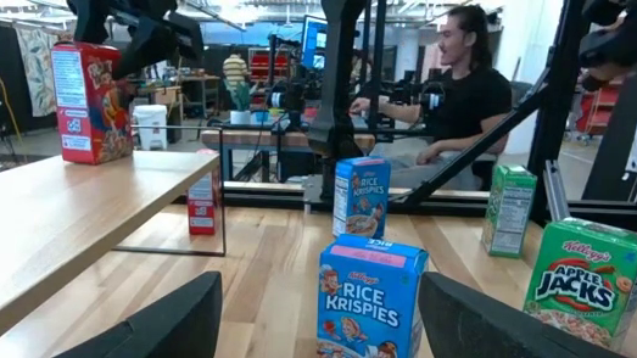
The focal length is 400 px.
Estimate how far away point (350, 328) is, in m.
0.304
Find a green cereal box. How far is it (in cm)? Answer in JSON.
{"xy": [597, 257], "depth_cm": 33.0}
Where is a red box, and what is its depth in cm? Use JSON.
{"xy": [94, 116], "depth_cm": 42.9}
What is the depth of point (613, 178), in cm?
205.2
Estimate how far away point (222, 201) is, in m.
0.658
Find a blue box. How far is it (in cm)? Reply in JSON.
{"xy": [369, 323], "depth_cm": 29.4}
